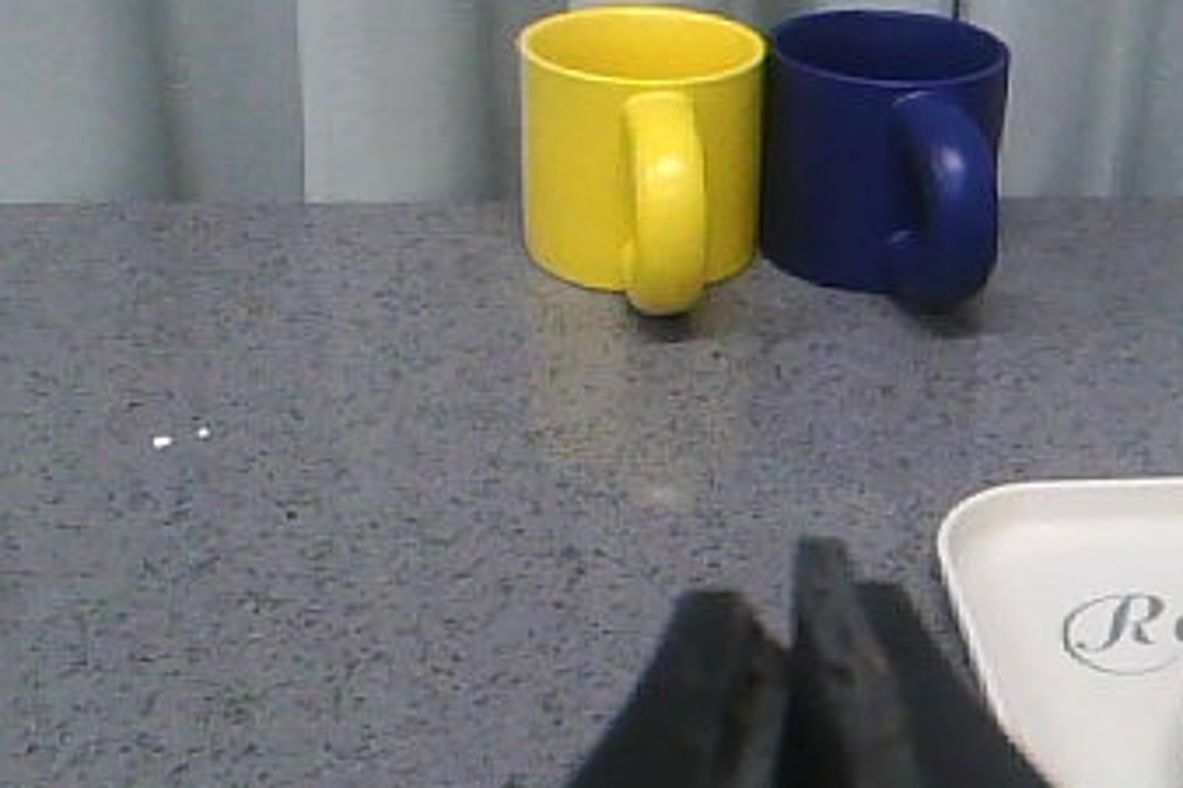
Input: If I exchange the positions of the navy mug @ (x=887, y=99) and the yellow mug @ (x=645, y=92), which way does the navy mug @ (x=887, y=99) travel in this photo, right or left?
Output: Left
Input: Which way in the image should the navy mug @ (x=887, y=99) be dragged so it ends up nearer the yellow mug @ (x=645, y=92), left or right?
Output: Left
